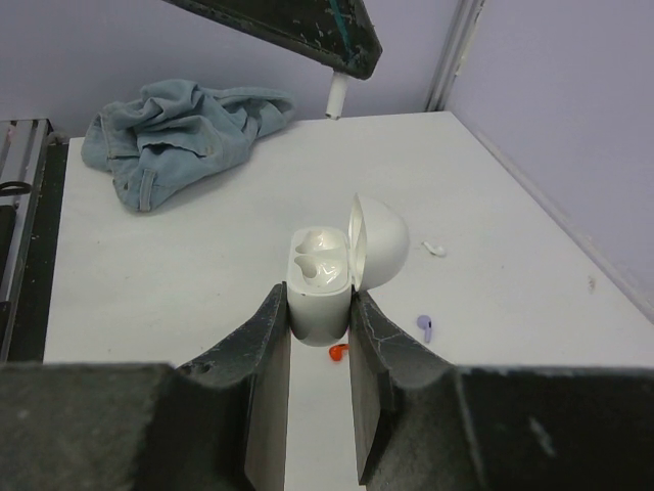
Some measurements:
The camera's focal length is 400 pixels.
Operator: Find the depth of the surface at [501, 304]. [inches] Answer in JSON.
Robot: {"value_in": 19.8}
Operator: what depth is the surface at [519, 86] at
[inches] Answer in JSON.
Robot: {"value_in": 26.0}
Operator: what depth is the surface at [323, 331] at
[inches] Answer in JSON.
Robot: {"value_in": 5.0}
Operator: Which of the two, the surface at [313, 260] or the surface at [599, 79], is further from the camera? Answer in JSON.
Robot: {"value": "surface at [599, 79]"}
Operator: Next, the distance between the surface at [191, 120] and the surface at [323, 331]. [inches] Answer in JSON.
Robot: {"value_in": 21.5}
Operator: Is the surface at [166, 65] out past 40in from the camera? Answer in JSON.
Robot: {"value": false}
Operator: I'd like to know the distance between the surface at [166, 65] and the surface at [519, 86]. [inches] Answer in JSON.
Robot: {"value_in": 22.8}
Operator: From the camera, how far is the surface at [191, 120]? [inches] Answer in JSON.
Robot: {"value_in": 23.2}
